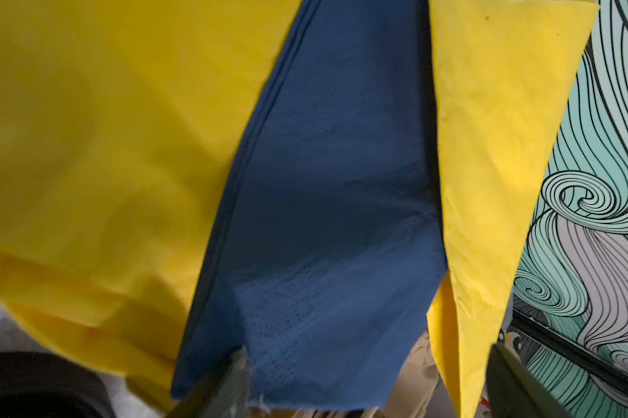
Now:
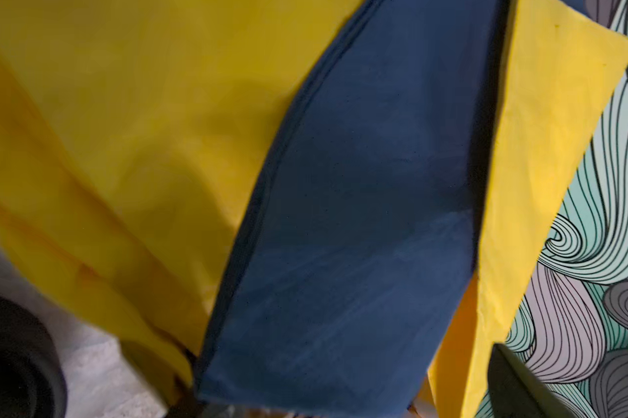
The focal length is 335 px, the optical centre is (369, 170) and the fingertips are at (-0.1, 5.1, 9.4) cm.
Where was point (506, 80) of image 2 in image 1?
[435, 88]
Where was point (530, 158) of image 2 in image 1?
[489, 146]
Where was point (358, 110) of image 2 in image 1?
[293, 155]
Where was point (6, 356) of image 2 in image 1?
[62, 399]
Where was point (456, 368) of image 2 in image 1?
[451, 352]
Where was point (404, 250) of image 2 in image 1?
[362, 261]
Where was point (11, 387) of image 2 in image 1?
out of view
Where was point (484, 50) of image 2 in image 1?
[416, 62]
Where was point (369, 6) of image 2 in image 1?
[281, 66]
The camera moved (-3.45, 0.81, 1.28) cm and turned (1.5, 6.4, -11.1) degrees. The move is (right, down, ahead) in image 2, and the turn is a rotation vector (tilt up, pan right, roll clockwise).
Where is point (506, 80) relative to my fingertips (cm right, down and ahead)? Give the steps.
Match in image 1: (435, 88)
Lens distortion: small
With the camera's turn undone = (435, 88) rotated by (-1.5, -6.4, 11.1) degrees = (410, 109)
Disparity in x = 410 − 506 = -96 px
Pixels from centre = 410 − 369 = 41 px
Depth = (focal length × move right − pixels from centre × move ahead) / disparity = (335 × (-3.45) − 41 × 1.28) / (-96) = (-1155.75 − 52.48) / (-96) = -1208.23 / (-96) = 12.6 cm
Right of the camera ≈ 5.2 cm
Down from the camera ≈ -3.2 cm
From the fingertips = (right, down, depth) − fingertips = (5.2, -3.2, 12.6) − (-0.1, 5.1, 9.4) = (5.3, -8.3, 3.2) cm
Between the fingers? no
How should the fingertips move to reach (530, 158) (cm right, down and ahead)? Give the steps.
Match in image 1: (489, 146)
Lens distortion: small
With the camera's turn undone = (489, 146) rotated by (-1.5, -6.4, 11.1) degrees = (450, 175)
Disparity in x = 450 − 530 = -80 px
Pixels from centre = 450 − 369 = 81 px
Depth = (focal length × move right − pixels from centre × move ahead) / disparity = (335 × (-3.45) − 81 × 1.28) / (-80) = (-1155.75 − 103.68) / (-80) = -1259.43 / (-80) = 15.7 cm
Right of the camera = (x − centre x) × depth / focal length = (530 − 369) × 15.7 / 335 = 7.5 cm
Down from the camera = (y − centre y) × depth / focal length = (158 − 170) × 15.7 / 335 = -0.6 cm
From the fingertips = (right, down, depth) − fingertips = (7.5, -0.6, 15.7) − (-0.1, 5.1, 9.4) = (7.6, -5.7, 6.3) cm
Between the fingers? no
